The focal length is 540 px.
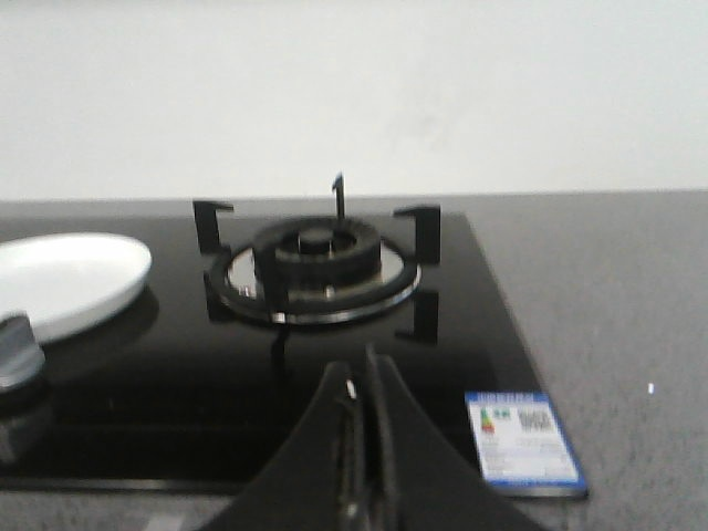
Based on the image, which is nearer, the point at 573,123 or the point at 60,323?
the point at 60,323

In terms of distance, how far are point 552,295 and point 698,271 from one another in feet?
0.476

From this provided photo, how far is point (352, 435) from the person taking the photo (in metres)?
0.086

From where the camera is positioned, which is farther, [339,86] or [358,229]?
[339,86]

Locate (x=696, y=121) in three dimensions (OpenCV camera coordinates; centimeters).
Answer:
(42.4, -16.1, 67.3)

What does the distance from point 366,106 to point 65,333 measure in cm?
45.1

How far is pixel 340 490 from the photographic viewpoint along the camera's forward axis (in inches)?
2.71

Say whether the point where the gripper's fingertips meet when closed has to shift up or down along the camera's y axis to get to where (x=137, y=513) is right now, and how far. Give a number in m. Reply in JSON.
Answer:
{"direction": "down", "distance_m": 0.084}

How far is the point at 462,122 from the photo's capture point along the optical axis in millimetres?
690

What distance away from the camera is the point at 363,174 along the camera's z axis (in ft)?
2.374

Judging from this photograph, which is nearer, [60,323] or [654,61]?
[60,323]

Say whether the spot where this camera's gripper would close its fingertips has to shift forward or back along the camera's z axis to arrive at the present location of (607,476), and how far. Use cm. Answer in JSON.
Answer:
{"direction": "forward", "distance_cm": 13.8}

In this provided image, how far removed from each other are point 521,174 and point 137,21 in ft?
1.688

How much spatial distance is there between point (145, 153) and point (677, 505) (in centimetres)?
68.8

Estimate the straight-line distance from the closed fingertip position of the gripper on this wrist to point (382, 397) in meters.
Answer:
0.024

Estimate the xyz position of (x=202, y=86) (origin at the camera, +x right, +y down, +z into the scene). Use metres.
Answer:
(-0.186, -0.210, 0.692)

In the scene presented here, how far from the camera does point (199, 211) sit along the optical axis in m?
0.478

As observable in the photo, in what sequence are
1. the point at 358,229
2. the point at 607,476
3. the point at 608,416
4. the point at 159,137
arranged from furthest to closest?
the point at 159,137 → the point at 358,229 → the point at 608,416 → the point at 607,476

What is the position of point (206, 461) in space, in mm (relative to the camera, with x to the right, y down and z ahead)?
(-69, 101, 264)

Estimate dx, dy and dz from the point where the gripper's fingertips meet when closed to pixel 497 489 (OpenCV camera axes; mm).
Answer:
(62, 72, 126)

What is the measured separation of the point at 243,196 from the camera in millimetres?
745

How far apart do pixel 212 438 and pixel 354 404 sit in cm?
21.0

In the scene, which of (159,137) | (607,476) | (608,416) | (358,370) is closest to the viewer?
(358,370)

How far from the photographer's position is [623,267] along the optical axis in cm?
48.1

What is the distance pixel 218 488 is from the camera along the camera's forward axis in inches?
9.87

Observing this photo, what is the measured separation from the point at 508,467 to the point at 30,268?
0.439 metres

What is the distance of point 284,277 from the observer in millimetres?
416
